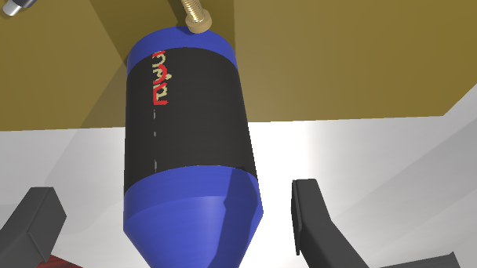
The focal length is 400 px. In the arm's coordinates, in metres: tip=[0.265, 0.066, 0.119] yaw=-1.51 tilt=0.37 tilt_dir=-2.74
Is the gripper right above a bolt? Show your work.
Bolt: at (192, 6)
Spot straight below the gripper: (165, 6)
Error right in the picture ≈ 0.013 m
Error up in the picture ≈ 0.006 m
Picture right, in the arm's axes = (cos(yaw), sin(yaw)) = (cos(-1.51), sin(-1.51)) = (0.061, -0.998)
Picture up, in the arm's axes = (-sin(yaw), cos(yaw)) = (0.998, 0.061)
Move = error right × picture right + error up × picture up = 0.013 × (0.061, -0.998) + 0.006 × (0.998, 0.061) = (0.007, -0.013) m
New position = tip + move = (0.265, 0.066) + (0.007, -0.013) = (0.272, 0.053) m
Distance to move = √(0.007² + (-0.013)²) = 0.015 m
Lined up (within 0.02 m)? 0.015 < 0.02, so yes
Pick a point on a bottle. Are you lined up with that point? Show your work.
Bottle: at (188, 159)
Spot straight below the gripper: (165, 6)
Error right in the picture ≈ 0.004 m
Error up in the picture ≈ -0.013 m
Picture right, in the arm's axes = (cos(yaw), sin(yaw)) = (cos(-1.51), sin(-1.51)) = (0.061, -0.998)
Picture up, in the arm's axes = (-sin(yaw), cos(yaw)) = (0.998, 0.061)
Move = error right × picture right + error up × picture up = 0.004 × (0.061, -0.998) + (-0.013) × (0.998, 0.061) = (-0.013, -0.005) m
New position = tip + move = (0.265, 0.066) + (-0.013, -0.005) = (0.252, 0.061) m
Distance to move = √((-0.013)² + (-0.005)²) = 0.014 m
Lined up (within 0.02 m)? 0.014 < 0.02, so yes
